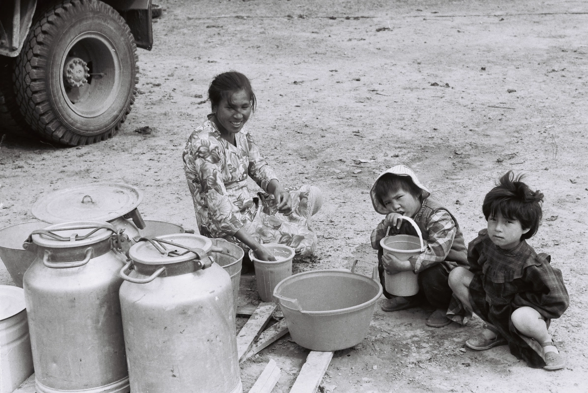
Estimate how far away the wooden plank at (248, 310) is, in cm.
327.1
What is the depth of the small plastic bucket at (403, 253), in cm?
307.0
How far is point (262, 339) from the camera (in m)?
2.992
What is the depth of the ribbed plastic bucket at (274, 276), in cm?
328.3
